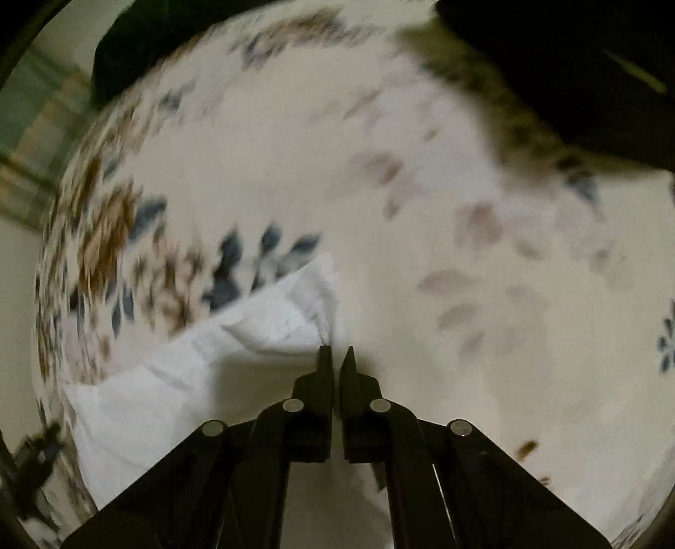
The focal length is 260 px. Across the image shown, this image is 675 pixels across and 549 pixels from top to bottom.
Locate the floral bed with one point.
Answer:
[421, 211]

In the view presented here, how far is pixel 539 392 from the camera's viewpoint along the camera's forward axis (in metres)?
0.10

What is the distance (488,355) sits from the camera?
0.11m

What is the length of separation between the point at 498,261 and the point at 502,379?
0.06 m

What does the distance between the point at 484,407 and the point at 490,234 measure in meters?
0.09

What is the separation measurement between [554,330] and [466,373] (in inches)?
2.21

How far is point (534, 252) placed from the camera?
11.0 cm

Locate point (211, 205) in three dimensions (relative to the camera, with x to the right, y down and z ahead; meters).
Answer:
(-0.091, -0.059, 0.168)

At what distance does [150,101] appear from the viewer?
11.55 inches

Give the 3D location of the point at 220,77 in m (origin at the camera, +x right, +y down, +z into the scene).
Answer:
(-0.151, -0.274, 0.232)

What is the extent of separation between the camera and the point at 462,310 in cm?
11.3

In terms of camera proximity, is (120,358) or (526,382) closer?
(526,382)

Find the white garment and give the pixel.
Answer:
(177, 389)

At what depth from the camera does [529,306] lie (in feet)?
0.34

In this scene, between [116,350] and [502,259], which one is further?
[116,350]

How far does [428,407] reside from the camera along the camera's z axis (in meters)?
0.11

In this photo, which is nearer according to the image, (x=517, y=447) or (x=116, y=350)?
(x=517, y=447)

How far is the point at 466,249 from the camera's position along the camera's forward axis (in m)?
0.12
